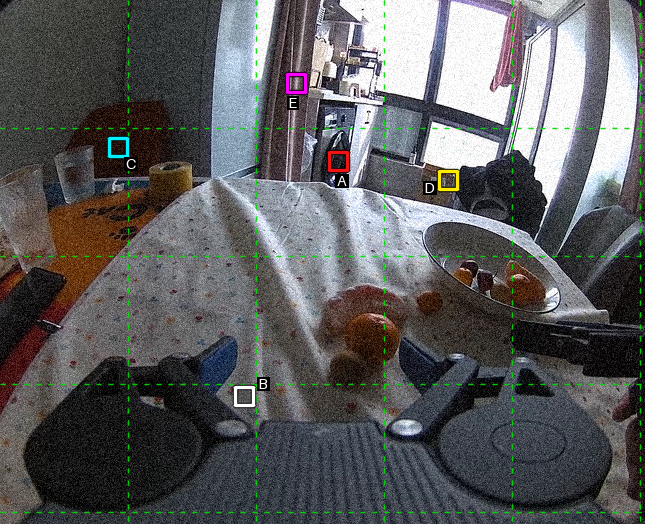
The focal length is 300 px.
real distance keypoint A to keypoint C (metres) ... 1.48
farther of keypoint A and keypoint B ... keypoint A
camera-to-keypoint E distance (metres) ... 1.12
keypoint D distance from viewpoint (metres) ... 2.30
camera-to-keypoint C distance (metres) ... 0.83
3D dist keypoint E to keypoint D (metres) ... 1.68
